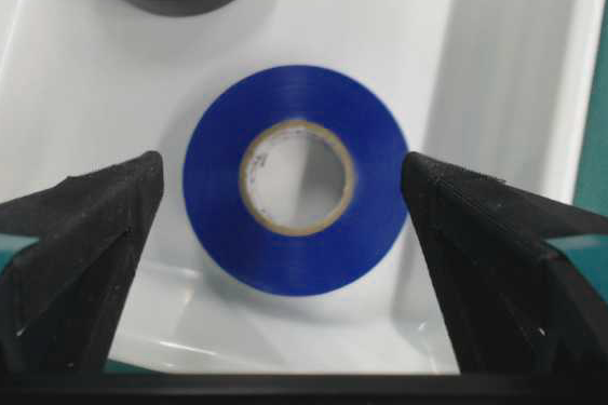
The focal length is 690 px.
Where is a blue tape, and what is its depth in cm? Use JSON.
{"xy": [285, 265], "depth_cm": 21.9}
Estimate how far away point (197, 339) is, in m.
0.234
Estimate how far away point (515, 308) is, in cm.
10.3
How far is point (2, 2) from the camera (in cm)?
26.3
